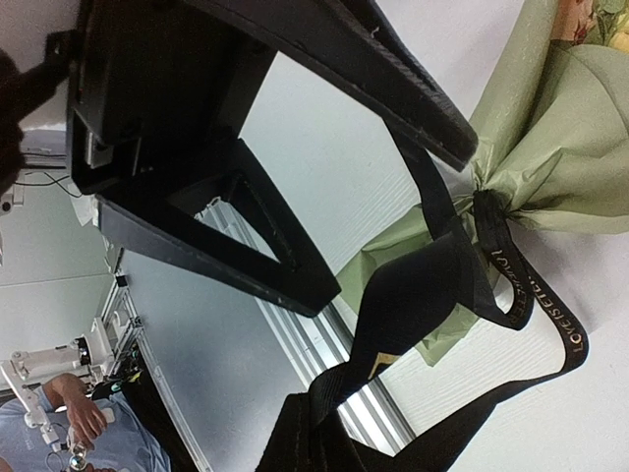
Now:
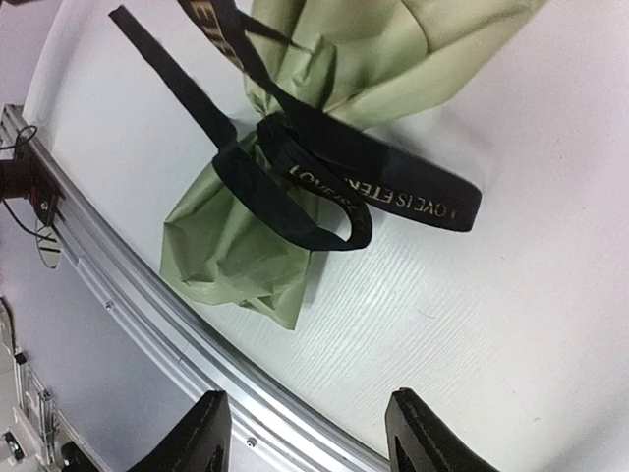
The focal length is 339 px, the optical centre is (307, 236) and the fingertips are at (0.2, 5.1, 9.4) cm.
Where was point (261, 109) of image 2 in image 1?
[479, 180]
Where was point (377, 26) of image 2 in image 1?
[605, 150]
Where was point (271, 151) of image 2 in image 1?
[483, 228]
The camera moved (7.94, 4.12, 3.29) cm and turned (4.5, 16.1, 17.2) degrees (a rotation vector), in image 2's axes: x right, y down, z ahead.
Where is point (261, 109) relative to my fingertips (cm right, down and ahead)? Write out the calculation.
Match in image 1: (479, 180)
Lens distortion: too large to triangulate
Estimated depth ≈ 23.2 cm
Right of the camera ≈ -3.3 cm
Down from the camera ≈ -9.2 cm
Offset = (right, down, depth) − fingertips = (-3.3, -9.2, 23.2) − (0.2, 5.1, 9.4) = (-3.5, -14.3, 13.8) cm
Would the fingertips close on that exact spot? no
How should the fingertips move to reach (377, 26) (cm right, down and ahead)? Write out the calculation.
Match in image 1: (605, 150)
Lens distortion: too large to triangulate
Estimated depth ≈ 18.3 cm
Right of the camera ≈ 4.4 cm
Down from the camera ≈ -13.3 cm
Offset = (right, down, depth) − fingertips = (4.4, -13.3, 18.3) − (0.2, 5.1, 9.4) = (4.2, -18.4, 8.9) cm
Would the fingertips close on that exact spot? no
